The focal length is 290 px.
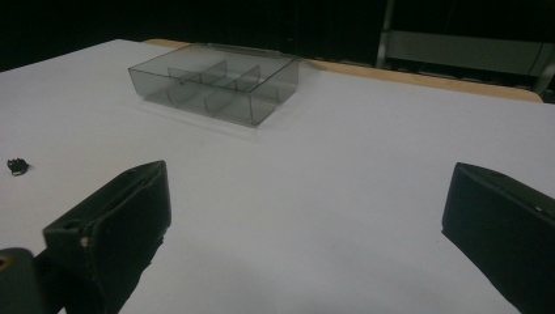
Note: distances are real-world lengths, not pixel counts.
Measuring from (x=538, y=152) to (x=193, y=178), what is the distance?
1.031 ft

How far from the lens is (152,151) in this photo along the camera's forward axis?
0.929 feet

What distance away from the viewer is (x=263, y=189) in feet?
0.768

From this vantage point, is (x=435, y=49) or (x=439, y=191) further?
(x=435, y=49)

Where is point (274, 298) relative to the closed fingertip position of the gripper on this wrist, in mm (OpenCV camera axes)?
(-10, 74, 49)

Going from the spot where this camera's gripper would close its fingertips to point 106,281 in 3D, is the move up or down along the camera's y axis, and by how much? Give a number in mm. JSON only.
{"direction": "down", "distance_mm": 19}

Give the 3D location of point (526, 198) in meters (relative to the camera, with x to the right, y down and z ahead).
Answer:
(0.058, 0.010, 0.065)

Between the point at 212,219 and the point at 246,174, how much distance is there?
0.053 meters

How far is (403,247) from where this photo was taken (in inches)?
7.26

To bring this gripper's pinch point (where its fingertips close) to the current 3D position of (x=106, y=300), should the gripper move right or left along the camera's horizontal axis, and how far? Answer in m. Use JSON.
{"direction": "left", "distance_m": 0.044}

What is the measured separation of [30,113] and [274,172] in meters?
0.340

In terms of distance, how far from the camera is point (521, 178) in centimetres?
23.2

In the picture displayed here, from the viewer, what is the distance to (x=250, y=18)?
1586mm

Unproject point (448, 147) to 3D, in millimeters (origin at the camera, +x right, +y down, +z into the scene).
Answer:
(164, -9, 271)

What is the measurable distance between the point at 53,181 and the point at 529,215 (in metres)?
0.318

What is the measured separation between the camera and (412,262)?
176 millimetres

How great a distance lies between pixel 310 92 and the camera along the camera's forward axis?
380 mm

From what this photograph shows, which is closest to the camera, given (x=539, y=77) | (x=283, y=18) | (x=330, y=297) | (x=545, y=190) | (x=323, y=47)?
(x=330, y=297)

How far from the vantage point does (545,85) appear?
4.182ft

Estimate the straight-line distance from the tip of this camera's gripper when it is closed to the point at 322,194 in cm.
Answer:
12.0

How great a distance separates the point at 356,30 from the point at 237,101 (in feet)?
5.357

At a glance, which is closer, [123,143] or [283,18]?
[123,143]

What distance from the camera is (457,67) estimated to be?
1.444 metres

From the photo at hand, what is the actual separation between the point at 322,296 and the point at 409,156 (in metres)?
0.160

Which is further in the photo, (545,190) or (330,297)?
(545,190)

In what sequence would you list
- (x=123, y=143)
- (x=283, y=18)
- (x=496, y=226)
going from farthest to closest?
1. (x=283, y=18)
2. (x=123, y=143)
3. (x=496, y=226)

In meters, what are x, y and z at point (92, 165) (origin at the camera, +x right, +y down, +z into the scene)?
(-0.175, 0.008, 0.268)
